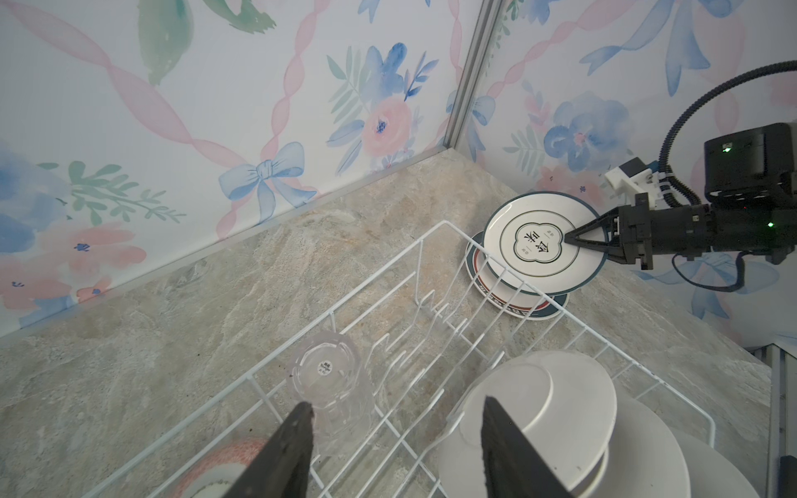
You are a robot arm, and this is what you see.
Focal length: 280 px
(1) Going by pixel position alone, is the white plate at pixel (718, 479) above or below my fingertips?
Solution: below
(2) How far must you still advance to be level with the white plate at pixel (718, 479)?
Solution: about 4.5 centimeters
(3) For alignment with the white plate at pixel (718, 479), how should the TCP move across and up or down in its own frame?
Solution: right: 23.1 centimeters; down: 13.1 centimeters
